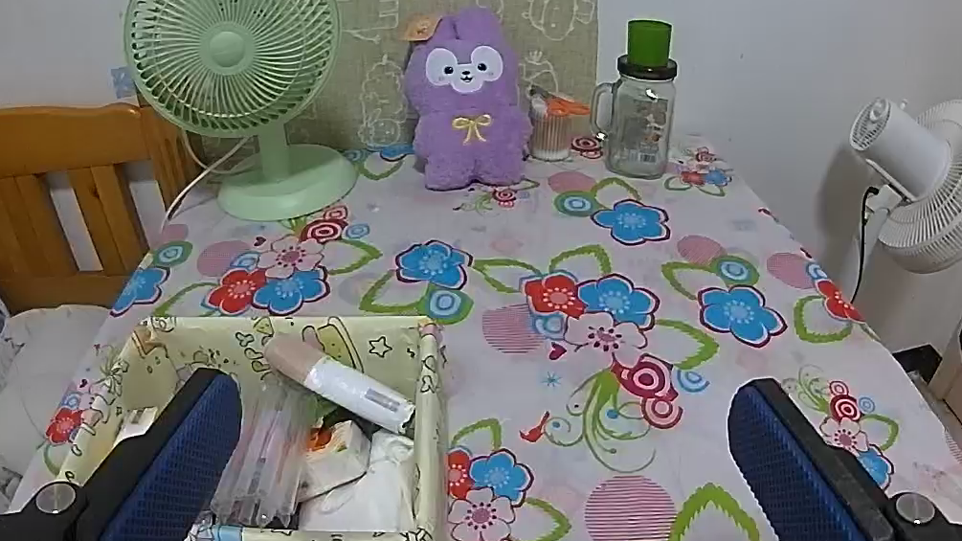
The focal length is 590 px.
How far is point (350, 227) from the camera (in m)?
0.63
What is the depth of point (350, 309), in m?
0.51
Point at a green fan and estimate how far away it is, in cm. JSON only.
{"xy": [233, 27], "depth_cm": 49.4}
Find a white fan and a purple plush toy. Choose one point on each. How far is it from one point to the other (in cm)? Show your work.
White fan: pixel (945, 169), depth: about 68.5 cm
Purple plush toy: pixel (461, 74), depth: about 68.0 cm
Offset in the image plane: about 73.2 cm
Depth offset = 68.5 - 68.0 = 0.5 cm
Total distance = sqrt(offset in the image plane^2 + depth offset^2) = sqrt(73.2^2 + 0.5^2) = 73.2 cm
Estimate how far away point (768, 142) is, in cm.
87.0
